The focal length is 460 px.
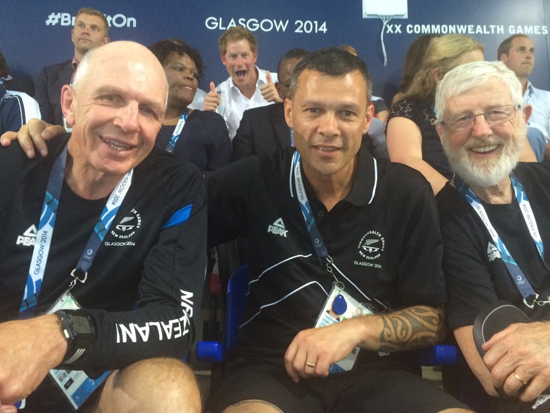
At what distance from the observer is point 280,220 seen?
5.27 feet

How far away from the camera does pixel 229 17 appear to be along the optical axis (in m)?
4.37

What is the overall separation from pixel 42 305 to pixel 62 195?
1.04 ft

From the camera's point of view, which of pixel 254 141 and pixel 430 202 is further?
pixel 254 141

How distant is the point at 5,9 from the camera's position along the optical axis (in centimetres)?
429

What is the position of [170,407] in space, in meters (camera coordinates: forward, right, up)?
(1.07, -0.24, -0.46)

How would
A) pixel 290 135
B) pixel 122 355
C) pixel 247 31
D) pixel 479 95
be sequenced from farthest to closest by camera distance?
1. pixel 247 31
2. pixel 290 135
3. pixel 479 95
4. pixel 122 355

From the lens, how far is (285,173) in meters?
1.68

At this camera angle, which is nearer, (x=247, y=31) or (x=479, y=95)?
(x=479, y=95)

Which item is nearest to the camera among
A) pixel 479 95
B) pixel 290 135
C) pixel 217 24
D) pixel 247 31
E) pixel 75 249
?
pixel 75 249

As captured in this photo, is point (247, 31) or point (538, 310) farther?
point (247, 31)

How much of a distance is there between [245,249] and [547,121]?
10.3ft

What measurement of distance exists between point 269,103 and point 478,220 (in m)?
2.35

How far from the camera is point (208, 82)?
4327mm

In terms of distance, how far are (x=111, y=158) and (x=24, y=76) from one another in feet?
11.7

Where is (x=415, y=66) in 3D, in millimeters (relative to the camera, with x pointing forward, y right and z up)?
(2904, 886, 883)

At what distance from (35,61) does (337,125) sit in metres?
3.77

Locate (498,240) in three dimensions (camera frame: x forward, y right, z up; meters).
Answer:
(1.54, 0.75, -0.11)

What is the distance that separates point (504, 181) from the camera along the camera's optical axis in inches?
67.4

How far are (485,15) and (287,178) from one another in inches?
151

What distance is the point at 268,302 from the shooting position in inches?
61.8

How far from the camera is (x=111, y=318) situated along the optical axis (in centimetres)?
114

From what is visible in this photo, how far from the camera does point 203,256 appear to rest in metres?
1.42
